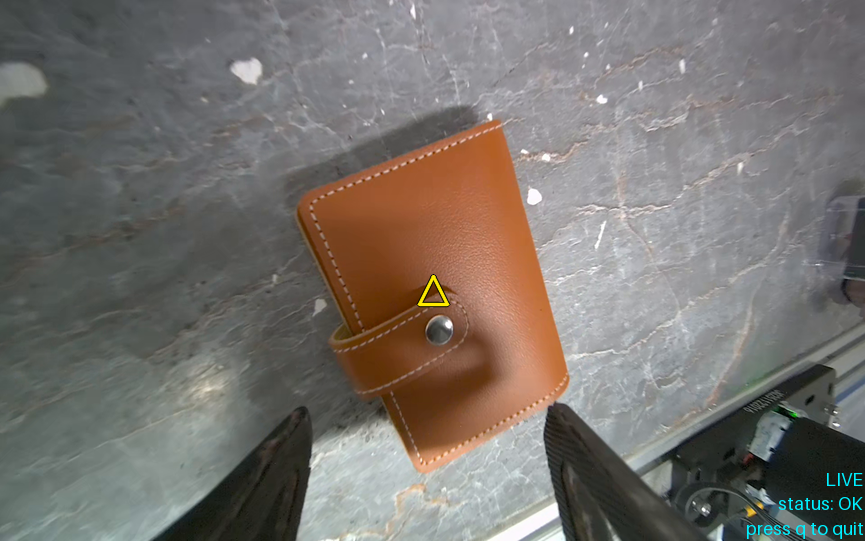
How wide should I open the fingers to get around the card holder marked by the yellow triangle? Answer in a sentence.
In reality, the card holder marked by the yellow triangle is 7.9 cm wide.

